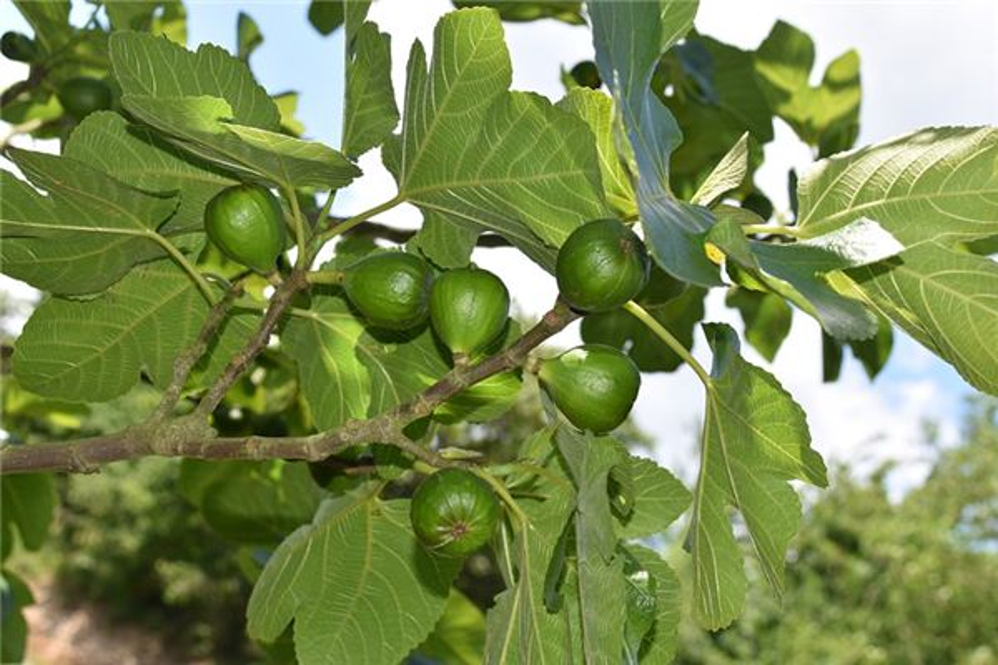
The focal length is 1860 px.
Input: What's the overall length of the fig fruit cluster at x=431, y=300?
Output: 6.9 cm
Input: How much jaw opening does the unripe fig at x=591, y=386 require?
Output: 3.5 cm
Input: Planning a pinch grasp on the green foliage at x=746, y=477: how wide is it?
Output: 5.2 cm
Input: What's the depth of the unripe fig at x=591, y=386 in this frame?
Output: 75.7 cm
